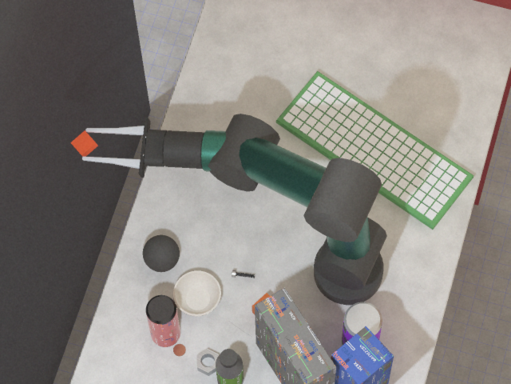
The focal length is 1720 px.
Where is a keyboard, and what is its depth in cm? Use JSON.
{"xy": [376, 148], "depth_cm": 319.1}
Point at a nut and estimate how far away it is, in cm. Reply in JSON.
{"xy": [204, 355], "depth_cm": 303.5}
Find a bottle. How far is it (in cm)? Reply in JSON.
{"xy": [229, 368], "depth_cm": 293.0}
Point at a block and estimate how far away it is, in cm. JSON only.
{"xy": [84, 144], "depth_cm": 310.8}
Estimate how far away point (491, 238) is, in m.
4.150
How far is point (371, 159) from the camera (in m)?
3.179
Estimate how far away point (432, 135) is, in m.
3.215
